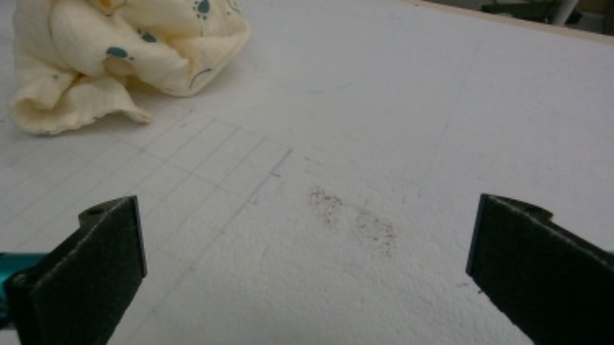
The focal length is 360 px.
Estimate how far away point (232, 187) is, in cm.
19.5
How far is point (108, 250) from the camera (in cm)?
7.7
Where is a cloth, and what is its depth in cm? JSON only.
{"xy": [93, 44], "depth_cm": 20.6}
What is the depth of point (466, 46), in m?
0.301
